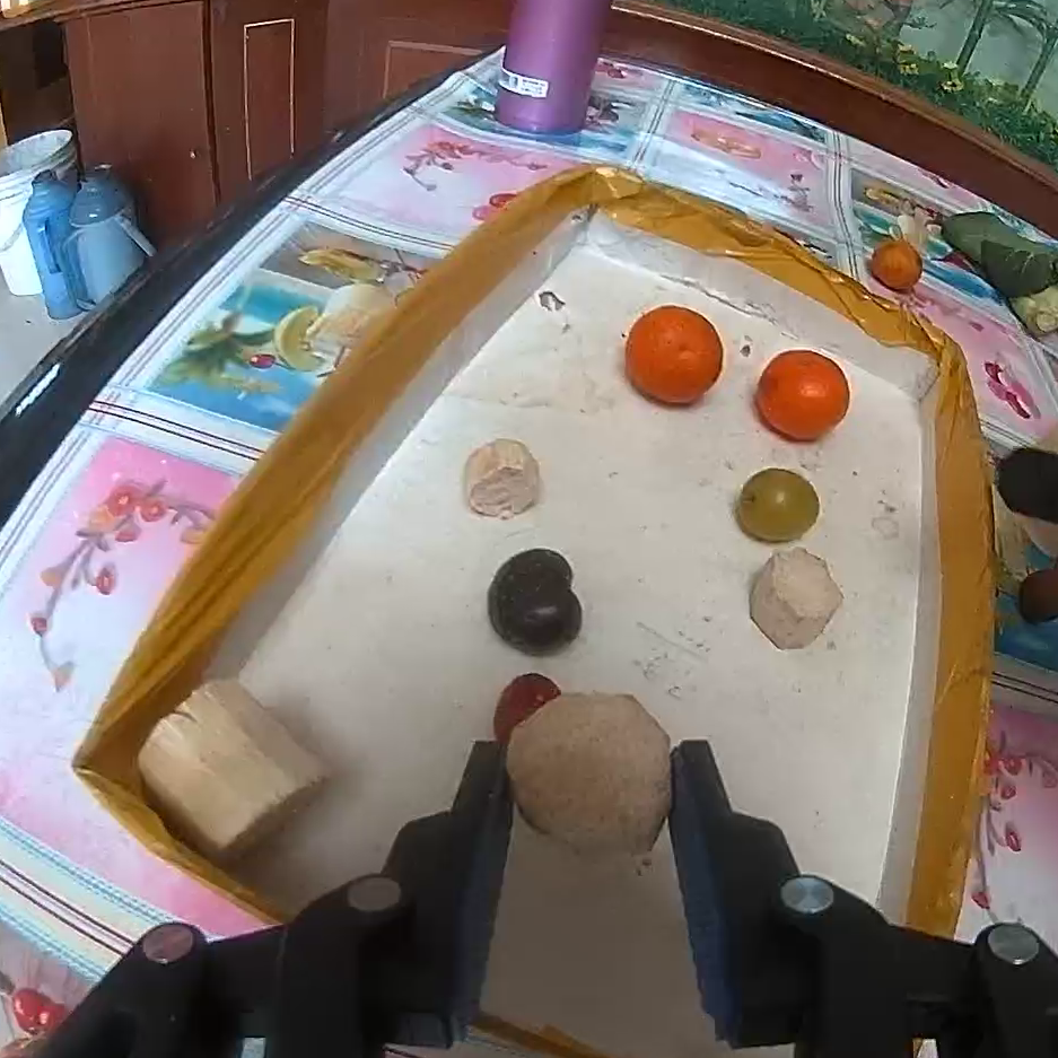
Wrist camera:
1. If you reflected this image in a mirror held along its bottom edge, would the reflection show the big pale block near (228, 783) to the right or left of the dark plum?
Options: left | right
left
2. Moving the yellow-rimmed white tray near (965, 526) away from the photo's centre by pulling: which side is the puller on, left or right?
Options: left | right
right
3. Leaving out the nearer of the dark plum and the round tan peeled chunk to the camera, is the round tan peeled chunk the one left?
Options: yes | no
no
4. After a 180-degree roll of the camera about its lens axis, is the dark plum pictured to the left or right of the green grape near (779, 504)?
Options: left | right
right
